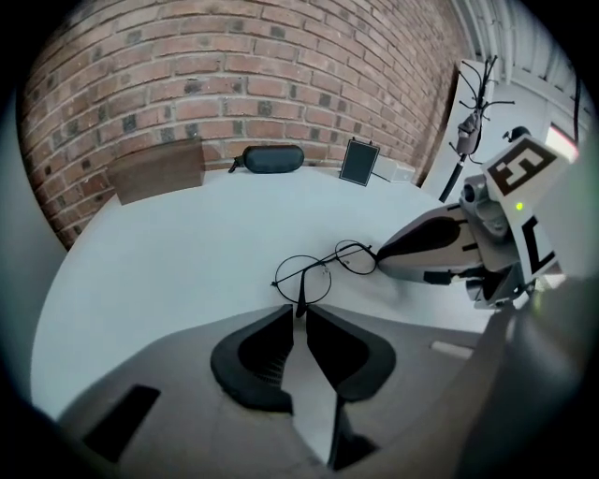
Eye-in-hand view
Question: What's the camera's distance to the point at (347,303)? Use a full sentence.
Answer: From the lens, the point at (347,303) is about 4.8 in away.

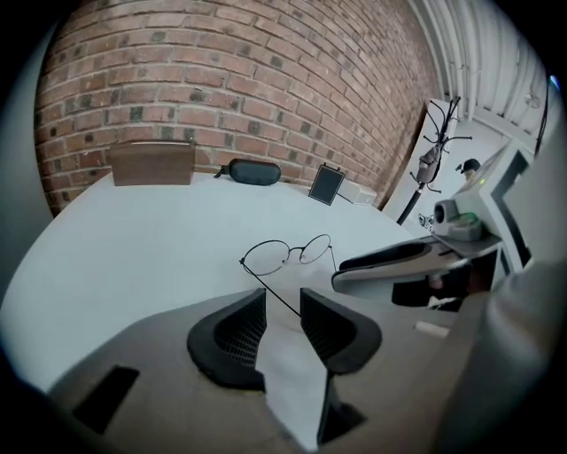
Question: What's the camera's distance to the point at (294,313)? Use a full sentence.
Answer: From the lens, the point at (294,313) is about 5.0 in away.

